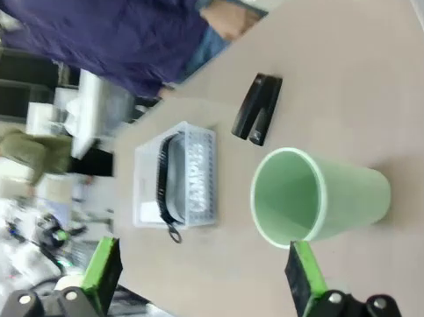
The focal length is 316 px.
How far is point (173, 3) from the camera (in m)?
0.649
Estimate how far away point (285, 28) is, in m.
0.496
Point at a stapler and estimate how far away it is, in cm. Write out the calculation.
Position in the image: (256, 109)
Endpoints: (246, 139), (268, 75)
Apparent size = sqrt((268 - 246)^2 + (139 - 75)^2) = 68 px
True size: about 11.0 cm
Distance from the camera = focal length * true size / apparent size = 316 * 11.0 / 68 = 51.1 cm
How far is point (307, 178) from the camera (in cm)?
33.4
